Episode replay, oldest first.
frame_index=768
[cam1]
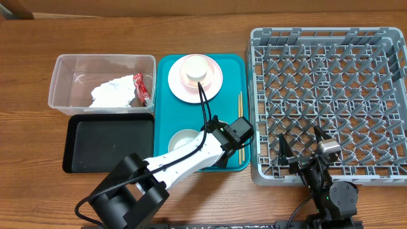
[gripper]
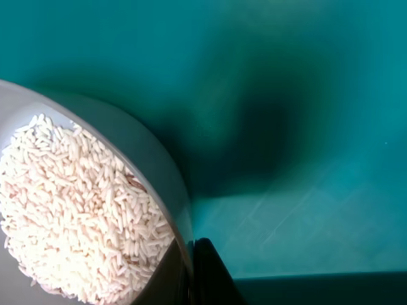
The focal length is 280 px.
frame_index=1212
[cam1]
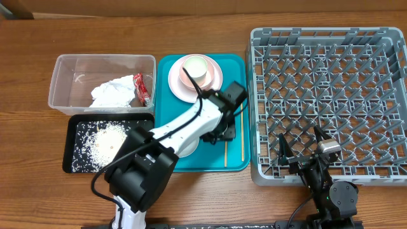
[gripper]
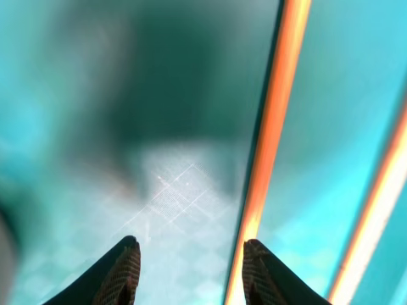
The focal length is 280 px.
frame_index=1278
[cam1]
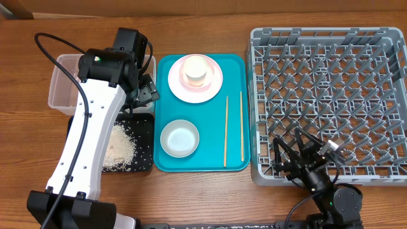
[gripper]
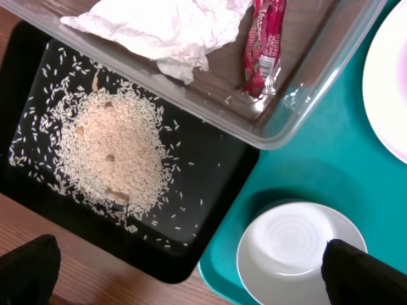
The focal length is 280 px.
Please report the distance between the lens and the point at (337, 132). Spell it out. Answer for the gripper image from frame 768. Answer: Ten centimetres
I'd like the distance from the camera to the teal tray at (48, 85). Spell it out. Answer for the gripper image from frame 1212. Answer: Nine centimetres
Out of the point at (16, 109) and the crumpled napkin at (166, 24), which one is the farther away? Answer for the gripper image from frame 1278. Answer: The point at (16, 109)
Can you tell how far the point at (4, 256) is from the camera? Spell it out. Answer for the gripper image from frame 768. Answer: Thirteen centimetres
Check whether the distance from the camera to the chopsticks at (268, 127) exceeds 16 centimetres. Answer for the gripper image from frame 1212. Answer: No
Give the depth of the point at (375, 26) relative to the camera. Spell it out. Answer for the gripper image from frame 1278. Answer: Twenty-six centimetres
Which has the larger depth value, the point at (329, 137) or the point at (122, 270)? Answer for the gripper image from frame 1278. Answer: The point at (122, 270)
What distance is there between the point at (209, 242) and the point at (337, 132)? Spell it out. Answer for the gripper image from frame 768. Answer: Six centimetres
